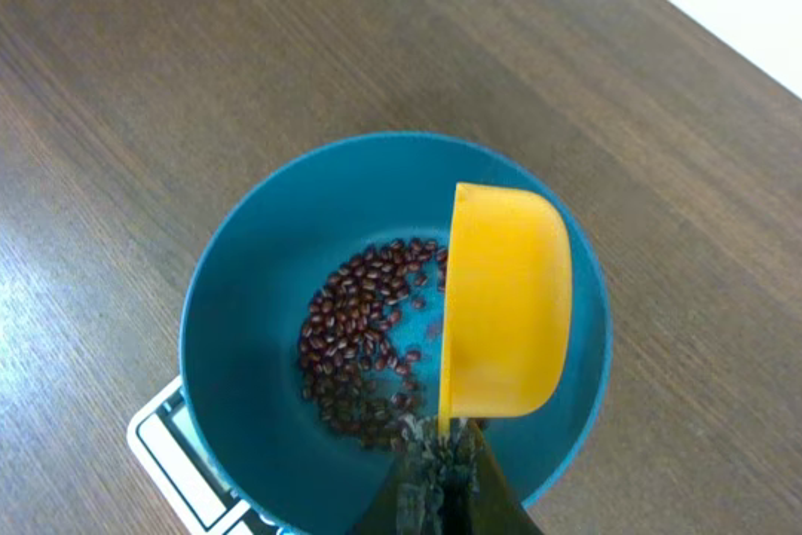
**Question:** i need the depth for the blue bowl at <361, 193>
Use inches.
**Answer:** The depth is 9.5 in.

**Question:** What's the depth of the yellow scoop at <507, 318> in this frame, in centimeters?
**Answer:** Roughly 9.3 cm from the viewpoint.

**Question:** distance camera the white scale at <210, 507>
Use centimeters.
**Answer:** Roughly 24.1 cm from the viewpoint.

